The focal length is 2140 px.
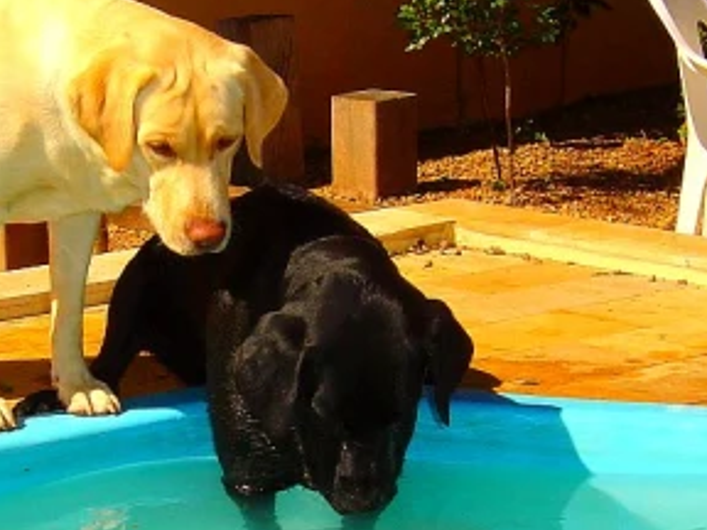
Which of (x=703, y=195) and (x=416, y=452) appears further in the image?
(x=703, y=195)

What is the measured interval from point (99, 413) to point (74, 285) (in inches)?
12.1

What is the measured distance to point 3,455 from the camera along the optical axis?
4.84 m

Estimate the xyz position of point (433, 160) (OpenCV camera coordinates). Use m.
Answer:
(0.39, -0.51, 10.51)

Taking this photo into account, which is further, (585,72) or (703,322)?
(585,72)

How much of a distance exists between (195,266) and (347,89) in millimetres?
5818

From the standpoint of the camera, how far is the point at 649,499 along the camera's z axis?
16.3 ft

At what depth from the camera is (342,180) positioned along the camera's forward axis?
30.7ft

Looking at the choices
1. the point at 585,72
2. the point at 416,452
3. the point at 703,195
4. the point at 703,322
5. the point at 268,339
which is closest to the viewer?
the point at 268,339

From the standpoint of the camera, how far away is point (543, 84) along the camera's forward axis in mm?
11888

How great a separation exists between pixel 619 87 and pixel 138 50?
8.27 metres

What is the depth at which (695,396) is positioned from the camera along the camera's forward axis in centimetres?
535

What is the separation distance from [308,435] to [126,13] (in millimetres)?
1010

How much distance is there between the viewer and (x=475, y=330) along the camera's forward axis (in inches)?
238

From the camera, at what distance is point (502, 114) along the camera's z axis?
1146 centimetres

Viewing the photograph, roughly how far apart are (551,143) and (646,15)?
5.58 feet

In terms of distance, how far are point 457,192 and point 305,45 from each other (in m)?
1.43

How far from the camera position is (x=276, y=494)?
479cm

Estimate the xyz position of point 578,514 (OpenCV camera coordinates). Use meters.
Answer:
(0.51, 0.57, 4.92)

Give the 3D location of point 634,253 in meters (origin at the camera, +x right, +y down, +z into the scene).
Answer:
(0.87, -0.03, 6.72)

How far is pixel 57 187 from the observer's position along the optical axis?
4.74m

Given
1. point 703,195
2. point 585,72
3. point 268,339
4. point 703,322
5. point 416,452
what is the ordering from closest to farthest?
point 268,339, point 416,452, point 703,322, point 703,195, point 585,72
